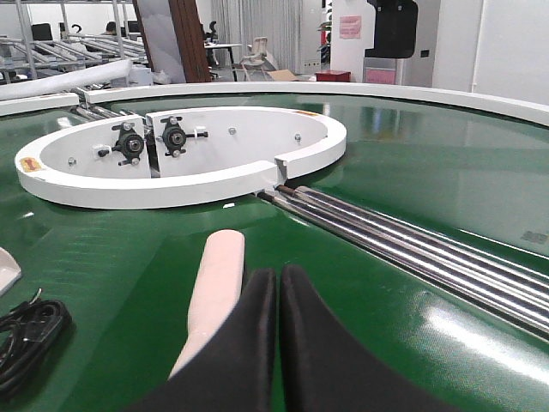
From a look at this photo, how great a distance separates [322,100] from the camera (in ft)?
4.82

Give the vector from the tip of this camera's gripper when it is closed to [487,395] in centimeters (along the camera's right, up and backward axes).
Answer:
(14.9, -11.3, -18.1)

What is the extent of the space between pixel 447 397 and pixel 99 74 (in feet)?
6.27

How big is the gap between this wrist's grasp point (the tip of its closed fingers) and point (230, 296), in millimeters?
212

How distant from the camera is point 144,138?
1.06 meters

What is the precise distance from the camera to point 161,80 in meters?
2.16

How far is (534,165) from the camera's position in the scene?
0.76 metres

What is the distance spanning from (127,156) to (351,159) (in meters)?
0.55

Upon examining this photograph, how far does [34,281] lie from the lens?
456 mm

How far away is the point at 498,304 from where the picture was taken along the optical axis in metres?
0.40

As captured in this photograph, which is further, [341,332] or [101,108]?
[101,108]

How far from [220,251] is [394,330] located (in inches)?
6.54

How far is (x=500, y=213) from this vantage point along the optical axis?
0.58 m

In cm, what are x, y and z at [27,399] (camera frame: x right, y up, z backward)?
(-18.2, -15.2, -31.3)

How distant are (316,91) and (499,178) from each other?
1.01 metres

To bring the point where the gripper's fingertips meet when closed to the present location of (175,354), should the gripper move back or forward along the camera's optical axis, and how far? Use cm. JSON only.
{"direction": "forward", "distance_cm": 23.0}

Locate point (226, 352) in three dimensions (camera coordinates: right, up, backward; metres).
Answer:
(-0.009, -0.028, -0.075)

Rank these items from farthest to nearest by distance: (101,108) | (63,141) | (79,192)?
(101,108) → (63,141) → (79,192)

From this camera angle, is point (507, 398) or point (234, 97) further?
point (234, 97)

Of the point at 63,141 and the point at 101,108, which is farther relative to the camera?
the point at 101,108

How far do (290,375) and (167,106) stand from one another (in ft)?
4.78

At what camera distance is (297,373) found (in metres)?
0.08

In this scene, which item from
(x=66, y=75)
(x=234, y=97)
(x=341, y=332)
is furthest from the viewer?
(x=66, y=75)

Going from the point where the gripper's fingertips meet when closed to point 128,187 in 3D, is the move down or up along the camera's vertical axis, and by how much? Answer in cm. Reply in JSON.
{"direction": "up", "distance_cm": 3.7}

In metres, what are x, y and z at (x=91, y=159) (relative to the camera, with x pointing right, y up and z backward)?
(-0.414, 0.075, -0.960)

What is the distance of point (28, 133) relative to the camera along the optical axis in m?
1.10

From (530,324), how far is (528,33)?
3105 mm
